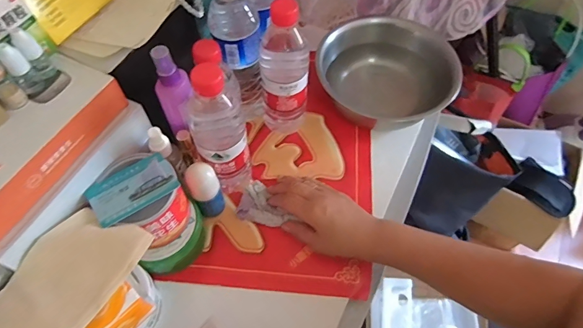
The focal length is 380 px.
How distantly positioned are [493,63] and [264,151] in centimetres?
97.5

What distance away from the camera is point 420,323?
41.57 inches

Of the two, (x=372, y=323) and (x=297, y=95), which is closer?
(x=297, y=95)

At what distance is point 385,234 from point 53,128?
14.37 inches

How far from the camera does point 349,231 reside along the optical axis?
18.19 inches

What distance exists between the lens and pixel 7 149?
1.126 feet

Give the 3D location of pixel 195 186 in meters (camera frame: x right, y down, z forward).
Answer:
(-0.113, 0.026, 0.451)

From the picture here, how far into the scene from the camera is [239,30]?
471 mm

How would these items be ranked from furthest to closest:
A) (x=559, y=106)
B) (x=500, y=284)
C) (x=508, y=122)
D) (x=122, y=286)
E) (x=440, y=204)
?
(x=559, y=106) > (x=508, y=122) > (x=440, y=204) > (x=500, y=284) > (x=122, y=286)

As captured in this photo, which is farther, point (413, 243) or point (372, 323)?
point (372, 323)

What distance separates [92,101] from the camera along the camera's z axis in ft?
1.243

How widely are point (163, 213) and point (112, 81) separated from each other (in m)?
0.144

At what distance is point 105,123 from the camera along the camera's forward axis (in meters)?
0.399

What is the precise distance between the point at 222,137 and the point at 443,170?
69.1 cm

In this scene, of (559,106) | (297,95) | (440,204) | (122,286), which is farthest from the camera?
(559,106)

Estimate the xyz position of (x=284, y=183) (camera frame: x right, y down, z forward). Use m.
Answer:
(-0.009, 0.027, 0.516)

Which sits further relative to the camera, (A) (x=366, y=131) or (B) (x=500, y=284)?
(A) (x=366, y=131)

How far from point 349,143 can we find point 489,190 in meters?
0.613

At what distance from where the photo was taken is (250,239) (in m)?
0.500

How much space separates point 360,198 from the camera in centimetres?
52.6

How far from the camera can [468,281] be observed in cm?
42.1

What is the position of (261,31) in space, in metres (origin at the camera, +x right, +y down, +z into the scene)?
(-0.037, -0.167, 0.484)

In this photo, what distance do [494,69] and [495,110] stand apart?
0.133 metres
